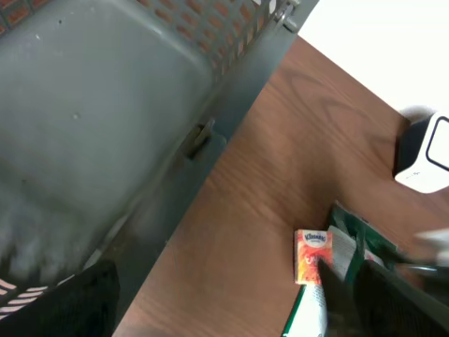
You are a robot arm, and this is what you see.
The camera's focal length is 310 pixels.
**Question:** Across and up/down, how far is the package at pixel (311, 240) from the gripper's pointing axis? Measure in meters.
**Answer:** To center the package at pixel (311, 240) on the tool axis, the gripper moves 0.109 m to the right and 0.205 m down.

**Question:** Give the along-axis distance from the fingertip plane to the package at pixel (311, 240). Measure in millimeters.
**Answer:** In the pointing direction, the distance still to close between the jaws and the package at pixel (311, 240) is 269 mm.

